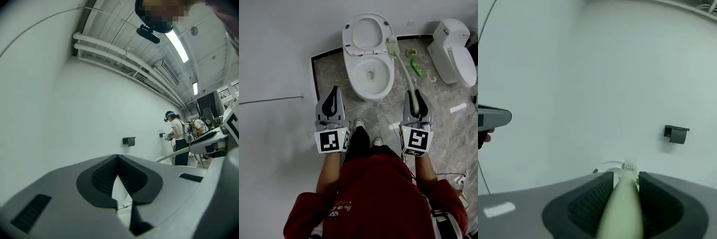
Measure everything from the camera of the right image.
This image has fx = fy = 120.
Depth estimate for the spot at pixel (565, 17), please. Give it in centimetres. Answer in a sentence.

The distance between the lens and the spot at pixel (565, 17) is 83.5 centimeters.

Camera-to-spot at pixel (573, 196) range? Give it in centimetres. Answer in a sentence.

The spot at pixel (573, 196) has a depth from the camera of 6.6 centimeters.

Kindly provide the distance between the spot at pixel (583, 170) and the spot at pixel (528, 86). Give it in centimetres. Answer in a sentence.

The 3D distance between the spot at pixel (583, 170) and the spot at pixel (528, 86) comes to 75.1 centimeters.

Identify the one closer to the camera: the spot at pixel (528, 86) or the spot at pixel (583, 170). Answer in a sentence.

From the camera's viewpoint, the closer of the spot at pixel (528, 86) and the spot at pixel (583, 170) is the spot at pixel (528, 86).

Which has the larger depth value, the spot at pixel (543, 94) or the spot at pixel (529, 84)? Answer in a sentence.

Between the spot at pixel (543, 94) and the spot at pixel (529, 84), the one lying at greater depth is the spot at pixel (543, 94).

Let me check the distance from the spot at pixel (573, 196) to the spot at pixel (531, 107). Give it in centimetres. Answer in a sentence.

The distance of the spot at pixel (573, 196) from the spot at pixel (531, 107) is about 88.9 centimeters.

